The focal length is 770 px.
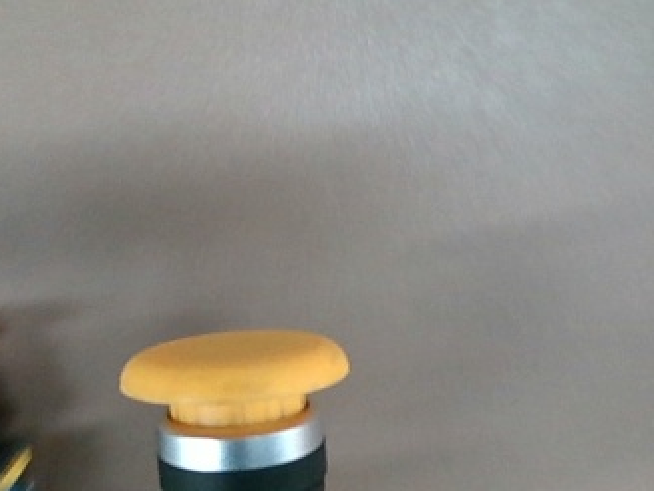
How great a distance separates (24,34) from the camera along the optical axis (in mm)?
205

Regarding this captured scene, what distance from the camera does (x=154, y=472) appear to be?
22.2 centimetres

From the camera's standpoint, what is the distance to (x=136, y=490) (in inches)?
8.77

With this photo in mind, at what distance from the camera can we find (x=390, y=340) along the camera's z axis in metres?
0.22

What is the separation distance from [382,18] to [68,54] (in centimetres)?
8.3

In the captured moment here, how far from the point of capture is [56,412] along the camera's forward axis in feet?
0.72

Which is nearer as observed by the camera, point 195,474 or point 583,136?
point 195,474

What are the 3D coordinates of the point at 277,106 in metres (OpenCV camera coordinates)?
(-0.013, -0.037, 0.209)

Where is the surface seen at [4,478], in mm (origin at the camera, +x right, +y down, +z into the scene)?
(-88, 63, 202)

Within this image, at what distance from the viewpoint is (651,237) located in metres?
0.22

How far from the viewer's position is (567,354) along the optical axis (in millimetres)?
221

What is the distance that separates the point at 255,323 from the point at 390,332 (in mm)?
38

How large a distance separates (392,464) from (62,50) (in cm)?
14.7

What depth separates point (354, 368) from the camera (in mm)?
220

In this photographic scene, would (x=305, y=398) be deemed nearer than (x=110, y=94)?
Yes

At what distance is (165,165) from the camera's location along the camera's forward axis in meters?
0.21

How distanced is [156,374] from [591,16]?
0.491 ft

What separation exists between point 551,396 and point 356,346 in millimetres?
59

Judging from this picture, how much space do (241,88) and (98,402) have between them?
0.10 meters

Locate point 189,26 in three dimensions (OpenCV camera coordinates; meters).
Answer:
(-0.036, -0.057, 0.206)

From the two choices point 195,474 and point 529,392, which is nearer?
point 195,474
